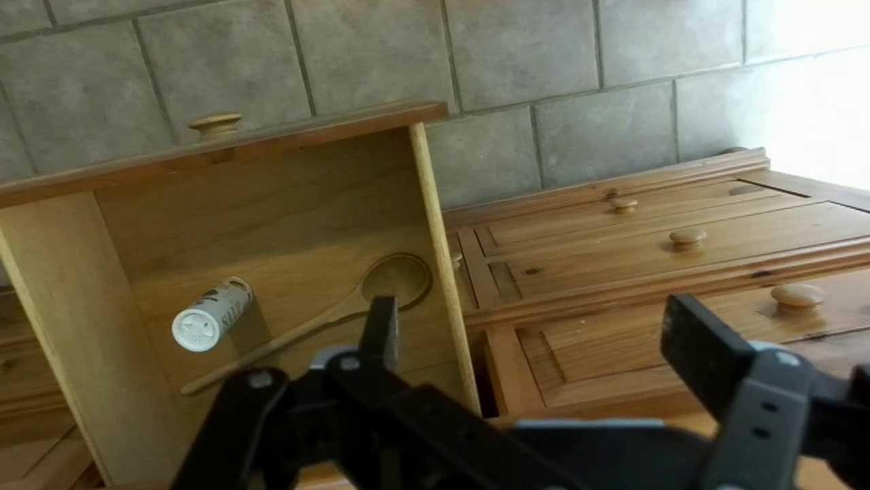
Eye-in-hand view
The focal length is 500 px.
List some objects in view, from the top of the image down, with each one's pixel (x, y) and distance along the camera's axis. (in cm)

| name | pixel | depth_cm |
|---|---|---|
| open wooden drawer | [100, 261] | 48.5 |
| wooden spoon | [407, 278] | 52.4 |
| wooden cabinet | [569, 288] | 62.7 |
| white cylindrical shaker | [199, 327] | 41.9 |
| open wooden drawer | [607, 364] | 46.3 |

